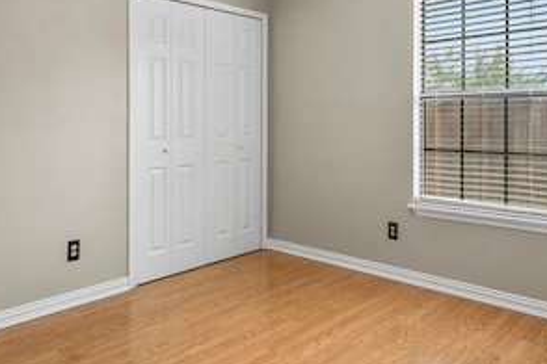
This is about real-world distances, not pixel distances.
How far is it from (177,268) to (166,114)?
119cm

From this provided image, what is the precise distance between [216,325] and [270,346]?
1.39 ft

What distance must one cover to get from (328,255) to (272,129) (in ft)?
4.04

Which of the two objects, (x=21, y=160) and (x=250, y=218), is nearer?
(x=21, y=160)

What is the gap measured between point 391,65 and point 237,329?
2.13m

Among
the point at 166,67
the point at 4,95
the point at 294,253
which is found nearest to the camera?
the point at 4,95

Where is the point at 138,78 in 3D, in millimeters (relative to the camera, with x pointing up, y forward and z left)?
(761, 3630, 964)

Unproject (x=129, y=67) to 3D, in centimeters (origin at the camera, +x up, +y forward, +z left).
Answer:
(83, 356, 101)

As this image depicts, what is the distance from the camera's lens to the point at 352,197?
4045 millimetres

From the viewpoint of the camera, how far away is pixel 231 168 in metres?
4.37

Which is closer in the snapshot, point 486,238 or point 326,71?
point 486,238

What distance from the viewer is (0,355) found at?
2806mm

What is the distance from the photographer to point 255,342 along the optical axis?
9.37 feet

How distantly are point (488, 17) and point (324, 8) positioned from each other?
1.40 meters

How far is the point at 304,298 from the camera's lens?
3.48 meters

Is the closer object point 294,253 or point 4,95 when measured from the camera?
point 4,95

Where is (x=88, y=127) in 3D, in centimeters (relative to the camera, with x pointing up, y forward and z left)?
(38, 341, 122)

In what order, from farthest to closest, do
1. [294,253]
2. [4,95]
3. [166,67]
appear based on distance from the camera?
[294,253] > [166,67] > [4,95]

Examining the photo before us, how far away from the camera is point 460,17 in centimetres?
328

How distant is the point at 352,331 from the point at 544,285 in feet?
3.94

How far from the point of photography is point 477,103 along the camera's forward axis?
327cm

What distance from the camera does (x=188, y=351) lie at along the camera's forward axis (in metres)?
2.78

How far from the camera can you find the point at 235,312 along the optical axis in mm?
3265
